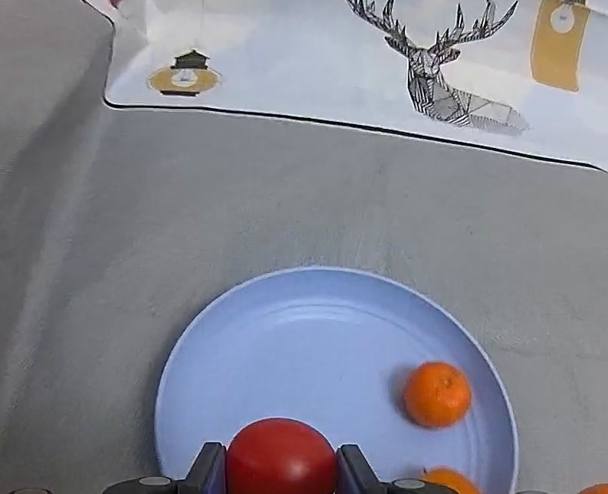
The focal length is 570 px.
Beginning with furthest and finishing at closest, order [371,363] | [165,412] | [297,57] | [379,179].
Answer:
1. [297,57]
2. [379,179]
3. [371,363]
4. [165,412]

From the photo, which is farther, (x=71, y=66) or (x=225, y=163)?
(x=225, y=163)

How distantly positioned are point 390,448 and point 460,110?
345 mm

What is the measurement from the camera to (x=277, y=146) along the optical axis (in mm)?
446

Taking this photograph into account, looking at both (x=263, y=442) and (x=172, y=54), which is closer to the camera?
(x=263, y=442)

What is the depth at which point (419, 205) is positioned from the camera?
42.9 centimetres

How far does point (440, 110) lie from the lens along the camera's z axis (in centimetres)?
51.3

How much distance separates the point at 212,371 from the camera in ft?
0.980

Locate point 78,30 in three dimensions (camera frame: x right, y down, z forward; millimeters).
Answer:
(-150, -151, 347)

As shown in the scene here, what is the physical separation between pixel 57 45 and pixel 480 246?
32.7cm

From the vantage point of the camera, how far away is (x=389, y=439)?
0.297 meters

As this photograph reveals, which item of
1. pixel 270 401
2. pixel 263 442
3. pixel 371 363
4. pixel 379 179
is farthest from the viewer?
pixel 379 179

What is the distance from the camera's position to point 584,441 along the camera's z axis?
319 millimetres

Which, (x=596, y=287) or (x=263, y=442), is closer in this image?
(x=263, y=442)

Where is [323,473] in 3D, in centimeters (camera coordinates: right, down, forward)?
(0.5, 5.4, 12.9)

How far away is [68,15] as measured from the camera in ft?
1.119

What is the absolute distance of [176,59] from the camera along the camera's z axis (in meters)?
0.508

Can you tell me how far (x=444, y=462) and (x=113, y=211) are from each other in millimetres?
269

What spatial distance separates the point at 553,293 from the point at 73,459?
1.124 feet

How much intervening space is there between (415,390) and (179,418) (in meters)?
0.128

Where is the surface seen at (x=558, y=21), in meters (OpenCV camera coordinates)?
(0.277, -0.255, 0.547)

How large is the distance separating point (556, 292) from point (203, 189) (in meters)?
0.271

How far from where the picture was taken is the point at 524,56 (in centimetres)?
56.9
